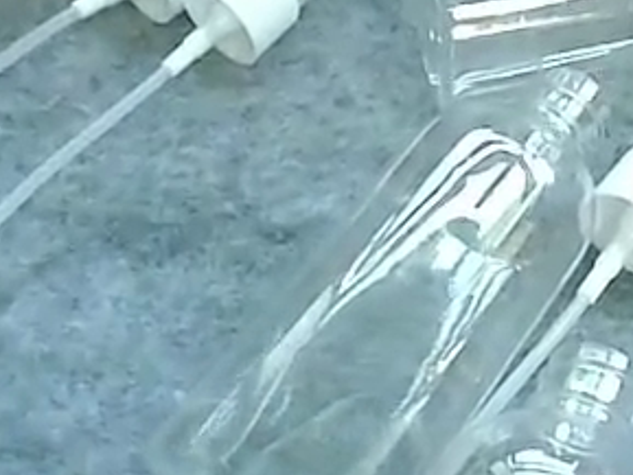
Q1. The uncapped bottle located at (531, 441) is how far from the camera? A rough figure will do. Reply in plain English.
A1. 179 mm.

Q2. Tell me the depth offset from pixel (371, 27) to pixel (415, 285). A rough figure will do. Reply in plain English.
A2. Depth difference is -48 mm.

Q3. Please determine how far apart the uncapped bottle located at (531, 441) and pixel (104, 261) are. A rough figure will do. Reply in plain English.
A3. It comes to 99 mm.

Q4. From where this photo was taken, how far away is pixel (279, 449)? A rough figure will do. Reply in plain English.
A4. Somewhere near 188 mm.

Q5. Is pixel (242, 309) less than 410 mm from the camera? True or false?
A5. true

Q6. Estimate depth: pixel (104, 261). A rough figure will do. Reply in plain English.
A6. 220 mm.

